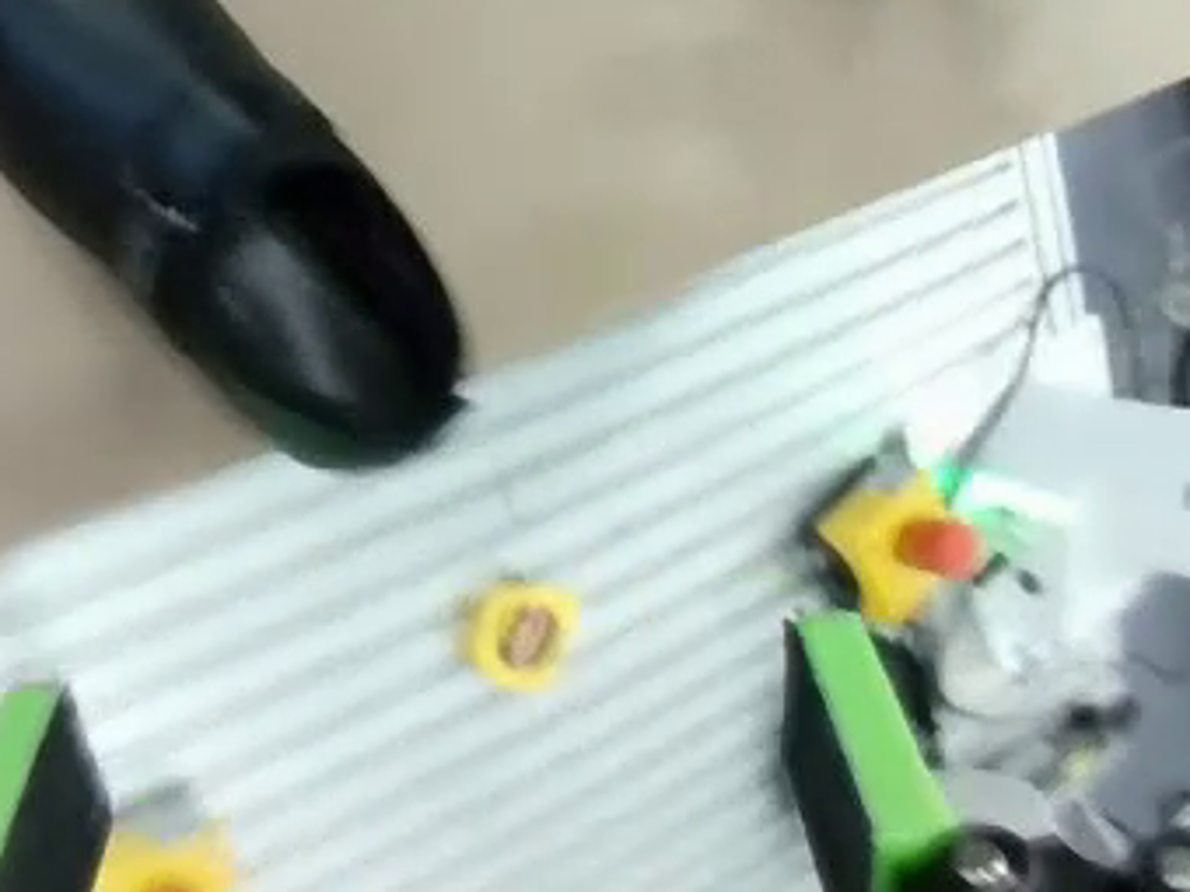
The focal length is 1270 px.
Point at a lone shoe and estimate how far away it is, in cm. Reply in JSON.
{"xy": [187, 197], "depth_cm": 37.5}
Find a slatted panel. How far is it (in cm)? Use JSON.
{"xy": [344, 687], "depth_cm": 65.2}
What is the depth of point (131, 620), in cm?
60.0
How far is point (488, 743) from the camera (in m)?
0.695
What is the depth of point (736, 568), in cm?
76.5
